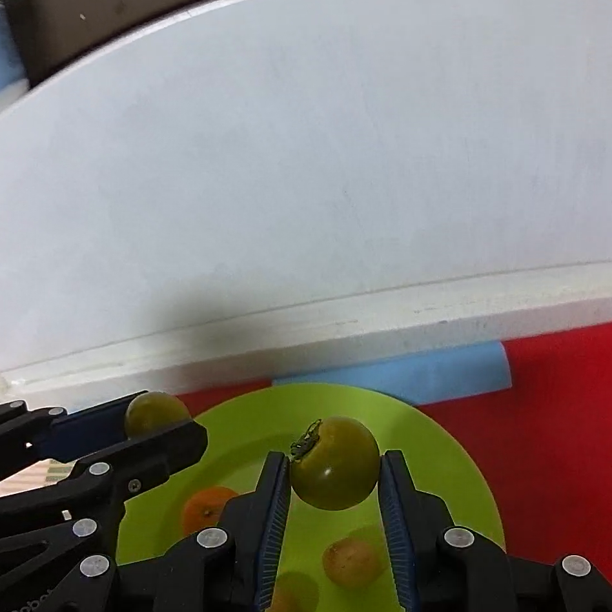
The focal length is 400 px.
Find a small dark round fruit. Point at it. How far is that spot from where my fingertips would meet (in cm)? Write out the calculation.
Where the fingertips would meet: pixel (337, 465), depth ≈ 12.9 cm
Small dark round fruit: pixel (333, 469), depth ≈ 10.9 cm
Forward = object depth - fingertip depth = 10.9 - 12.9 = -2.0 cm
Right of the fingertips ≈ -0.1 cm
Down from the fingertips ≈ -0.5 cm
Straight-line distance = √(forward² + right² + down²) = √((-2.0)² + (-0.1)² + (-0.5)²) = 2.1 cm
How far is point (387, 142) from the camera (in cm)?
17.5
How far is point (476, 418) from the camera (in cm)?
22.6
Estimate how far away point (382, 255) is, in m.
0.222
